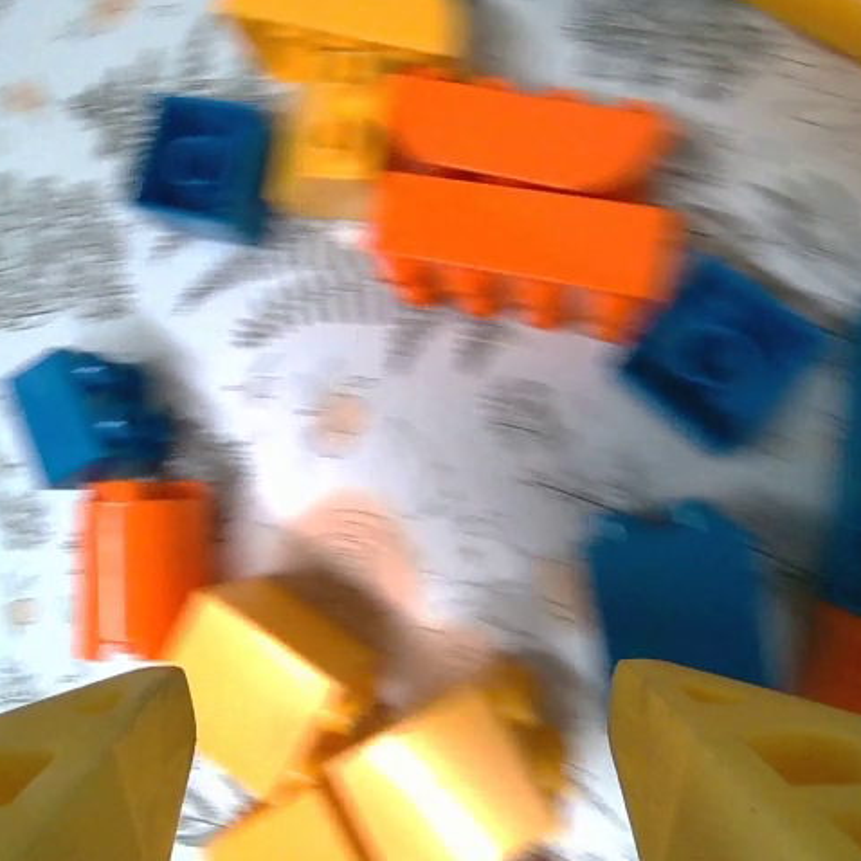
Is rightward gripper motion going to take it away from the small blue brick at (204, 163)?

Yes.

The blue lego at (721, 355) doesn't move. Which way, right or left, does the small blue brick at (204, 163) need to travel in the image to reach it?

right

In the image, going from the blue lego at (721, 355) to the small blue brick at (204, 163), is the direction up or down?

up

